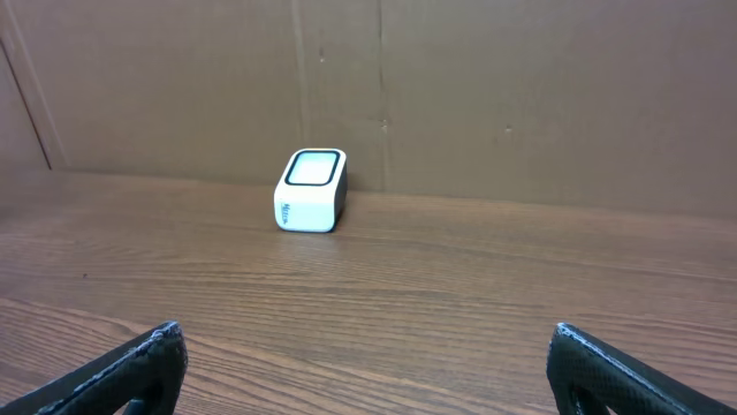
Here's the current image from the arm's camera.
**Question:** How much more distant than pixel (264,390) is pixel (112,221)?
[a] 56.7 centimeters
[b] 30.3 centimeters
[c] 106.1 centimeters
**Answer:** [b]

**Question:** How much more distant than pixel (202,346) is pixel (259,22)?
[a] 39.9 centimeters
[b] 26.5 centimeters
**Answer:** [b]

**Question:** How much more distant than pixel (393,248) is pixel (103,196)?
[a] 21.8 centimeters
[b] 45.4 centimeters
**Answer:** [a]

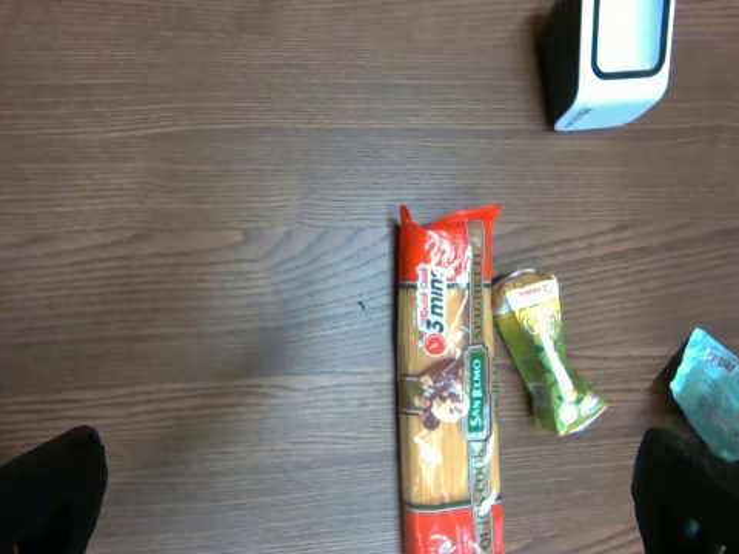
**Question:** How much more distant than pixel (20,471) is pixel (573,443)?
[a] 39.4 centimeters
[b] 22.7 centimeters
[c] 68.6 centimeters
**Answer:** [a]

